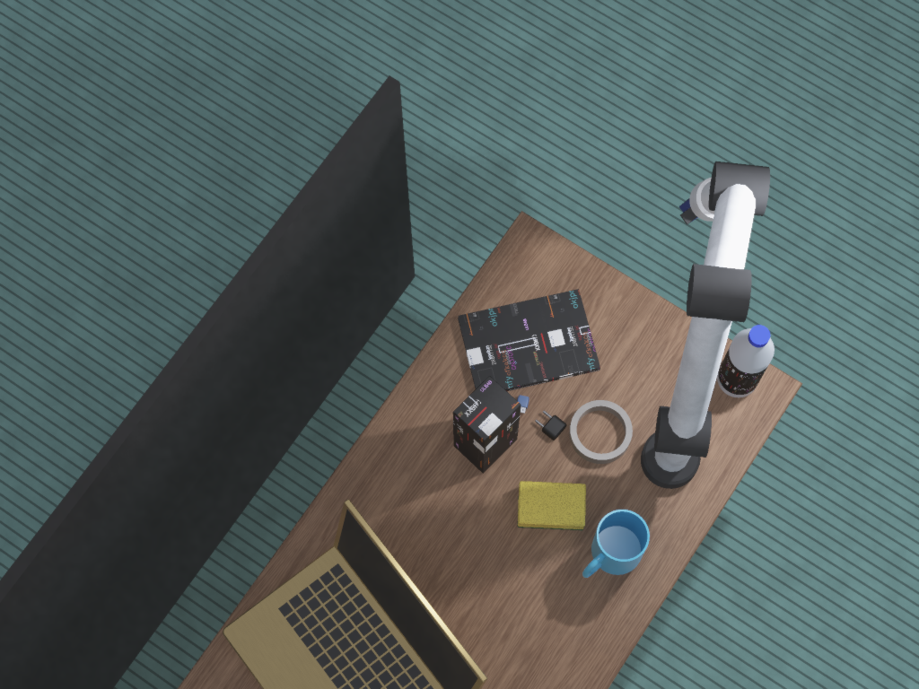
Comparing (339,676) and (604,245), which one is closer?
(339,676)

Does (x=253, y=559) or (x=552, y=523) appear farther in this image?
(x=253, y=559)

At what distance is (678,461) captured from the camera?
7.977 ft

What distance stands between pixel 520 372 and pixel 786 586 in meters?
0.883

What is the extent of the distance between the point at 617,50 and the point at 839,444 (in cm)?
96.1

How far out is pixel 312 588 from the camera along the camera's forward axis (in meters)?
2.455

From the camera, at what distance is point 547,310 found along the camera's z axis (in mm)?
2594

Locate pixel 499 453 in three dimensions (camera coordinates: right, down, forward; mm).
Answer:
(61, 166, 2508)

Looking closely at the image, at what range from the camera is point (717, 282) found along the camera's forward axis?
6.834ft

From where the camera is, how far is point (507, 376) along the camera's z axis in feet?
8.396

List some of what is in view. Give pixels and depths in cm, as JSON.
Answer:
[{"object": "plug", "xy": [552, 426], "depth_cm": 253.1}, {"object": "mug", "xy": [618, 543], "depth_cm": 248.4}]

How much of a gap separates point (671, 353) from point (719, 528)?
69.6 cm

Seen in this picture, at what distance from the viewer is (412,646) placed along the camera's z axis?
241.6 centimetres

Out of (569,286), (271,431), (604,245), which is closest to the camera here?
(569,286)

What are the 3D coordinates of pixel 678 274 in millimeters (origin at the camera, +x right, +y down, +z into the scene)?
(445, -141, 3339)

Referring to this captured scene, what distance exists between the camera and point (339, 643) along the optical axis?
7.965ft

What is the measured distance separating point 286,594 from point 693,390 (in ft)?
2.252

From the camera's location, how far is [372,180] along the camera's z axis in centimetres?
271.7
